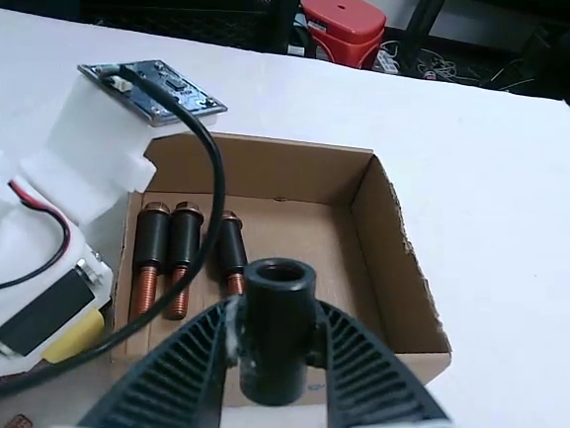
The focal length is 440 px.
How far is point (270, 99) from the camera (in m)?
0.411
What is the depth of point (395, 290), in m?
0.273
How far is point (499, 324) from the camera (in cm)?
30.5
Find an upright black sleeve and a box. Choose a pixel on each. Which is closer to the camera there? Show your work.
Upright black sleeve: pixel (278, 326), depth: about 11.9 cm
Box: pixel (394, 257), depth: about 27.8 cm
Depths: 11.9 < 27.8
Closer: upright black sleeve
